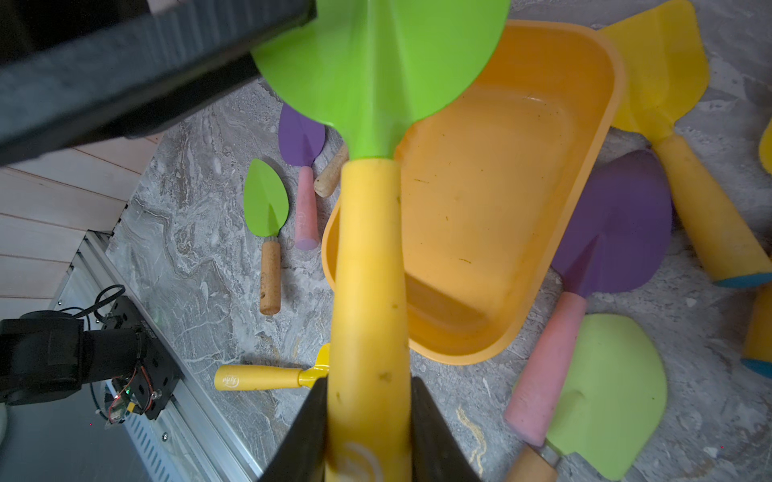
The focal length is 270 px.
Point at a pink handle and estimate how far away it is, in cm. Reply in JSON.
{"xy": [529, 412], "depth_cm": 18.4}
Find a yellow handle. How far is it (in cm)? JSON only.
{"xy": [368, 389], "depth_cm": 6.0}
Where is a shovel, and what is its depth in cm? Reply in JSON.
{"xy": [658, 41], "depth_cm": 21.3}
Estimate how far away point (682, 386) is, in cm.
18.4
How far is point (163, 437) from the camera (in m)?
0.359
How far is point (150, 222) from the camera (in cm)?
47.2
